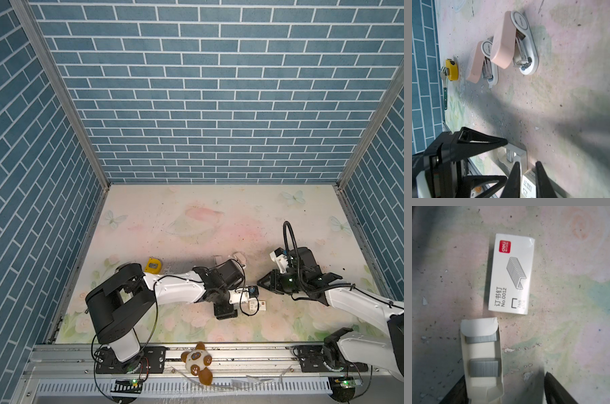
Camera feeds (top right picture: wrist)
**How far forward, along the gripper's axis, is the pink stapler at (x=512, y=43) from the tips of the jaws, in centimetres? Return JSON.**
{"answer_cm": 6.3}

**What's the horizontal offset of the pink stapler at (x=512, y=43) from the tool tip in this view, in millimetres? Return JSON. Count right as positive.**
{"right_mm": -12}

